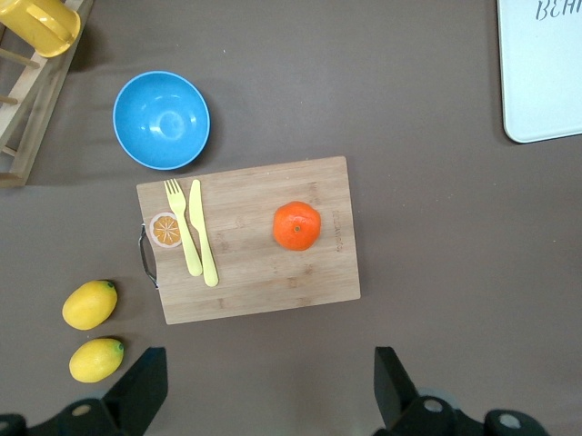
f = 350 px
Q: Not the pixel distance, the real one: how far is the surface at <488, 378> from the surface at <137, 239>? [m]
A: 0.665
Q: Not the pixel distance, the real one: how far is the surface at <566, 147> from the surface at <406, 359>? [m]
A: 0.444
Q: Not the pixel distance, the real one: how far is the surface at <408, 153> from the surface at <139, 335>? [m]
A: 0.544
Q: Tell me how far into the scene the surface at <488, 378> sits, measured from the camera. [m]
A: 0.636
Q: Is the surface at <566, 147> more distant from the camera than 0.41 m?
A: yes
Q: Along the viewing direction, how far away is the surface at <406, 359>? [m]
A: 0.624
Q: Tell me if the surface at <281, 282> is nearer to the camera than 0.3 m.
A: no
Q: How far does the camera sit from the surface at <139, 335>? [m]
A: 0.601
